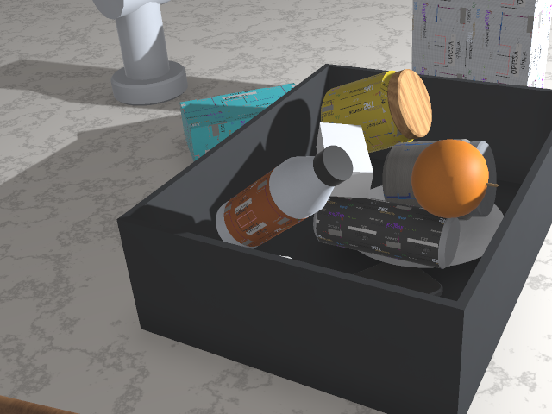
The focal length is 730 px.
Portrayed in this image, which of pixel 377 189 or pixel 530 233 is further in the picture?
pixel 377 189

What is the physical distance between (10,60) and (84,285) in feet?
2.709

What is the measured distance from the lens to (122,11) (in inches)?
42.68

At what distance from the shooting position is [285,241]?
786 mm

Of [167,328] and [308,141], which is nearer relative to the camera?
[167,328]

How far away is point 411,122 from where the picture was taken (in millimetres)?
765

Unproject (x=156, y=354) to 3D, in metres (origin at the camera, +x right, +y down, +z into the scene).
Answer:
(-0.106, 0.131, 0.649)

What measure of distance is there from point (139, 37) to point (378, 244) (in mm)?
613

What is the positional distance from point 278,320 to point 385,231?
6.26 inches

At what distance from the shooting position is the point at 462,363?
0.512 metres

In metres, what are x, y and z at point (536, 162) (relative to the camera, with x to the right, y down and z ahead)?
(0.231, -0.039, 0.649)

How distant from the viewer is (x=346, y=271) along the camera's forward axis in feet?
2.394

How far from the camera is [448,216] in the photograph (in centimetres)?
65.1

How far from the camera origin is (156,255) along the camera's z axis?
0.618 m

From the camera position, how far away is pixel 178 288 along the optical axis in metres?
0.625

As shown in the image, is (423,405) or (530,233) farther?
(530,233)

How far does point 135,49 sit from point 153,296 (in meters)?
0.599

